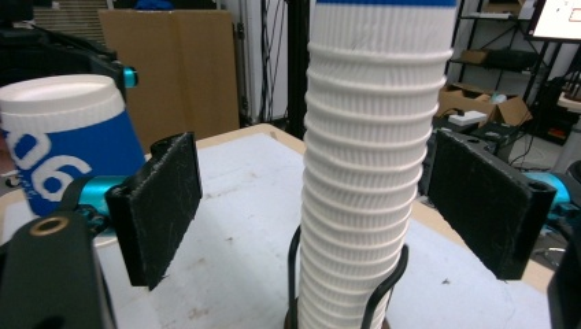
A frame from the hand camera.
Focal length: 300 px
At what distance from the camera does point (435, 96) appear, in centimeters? Roughly 15.6 cm
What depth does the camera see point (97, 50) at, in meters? Roughly 0.231 m
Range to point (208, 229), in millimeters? Roughly 442 mm
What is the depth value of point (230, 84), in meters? Roughly 2.046 m
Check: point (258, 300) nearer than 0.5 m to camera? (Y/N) Y
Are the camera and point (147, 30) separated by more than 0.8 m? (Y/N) Y
